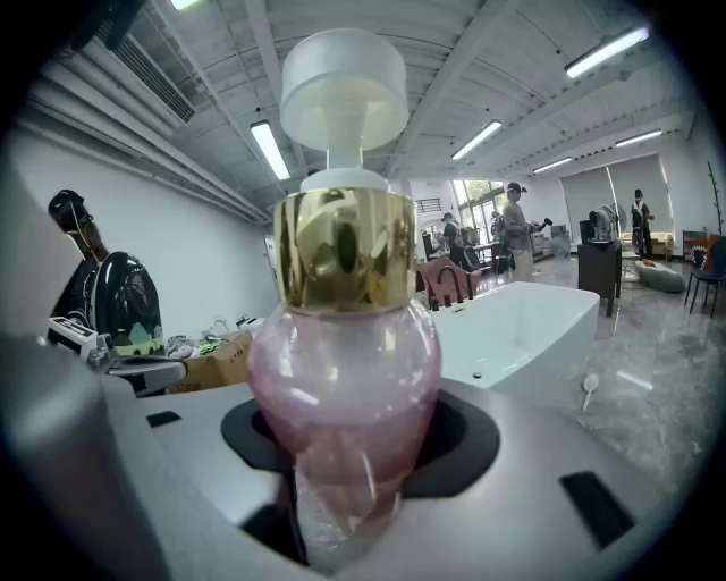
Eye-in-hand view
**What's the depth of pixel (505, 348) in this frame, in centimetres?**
111.2 cm

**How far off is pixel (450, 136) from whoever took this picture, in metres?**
2.283 m

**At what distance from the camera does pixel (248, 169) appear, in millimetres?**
2141 mm

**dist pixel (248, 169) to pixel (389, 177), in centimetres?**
281.4 cm

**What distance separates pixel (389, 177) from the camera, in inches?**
135.1 in

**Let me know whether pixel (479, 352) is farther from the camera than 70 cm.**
Yes

